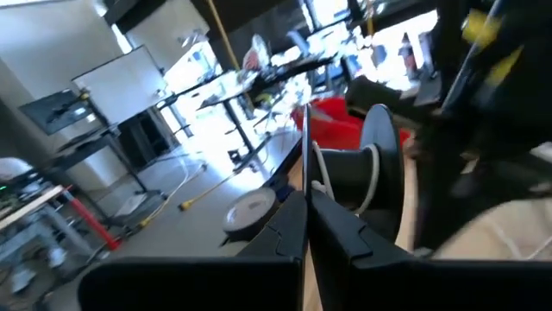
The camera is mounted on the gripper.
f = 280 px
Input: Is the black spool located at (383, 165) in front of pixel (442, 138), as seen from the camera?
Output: yes
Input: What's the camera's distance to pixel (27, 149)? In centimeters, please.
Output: Maybe 371.7 cm.
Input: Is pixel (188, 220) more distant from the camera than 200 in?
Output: no
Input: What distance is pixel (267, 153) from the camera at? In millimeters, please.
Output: About 3184 mm from the camera.
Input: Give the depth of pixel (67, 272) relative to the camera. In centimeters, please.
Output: That's 253.5 cm.
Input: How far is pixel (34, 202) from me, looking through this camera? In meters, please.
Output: That's 2.123 m.
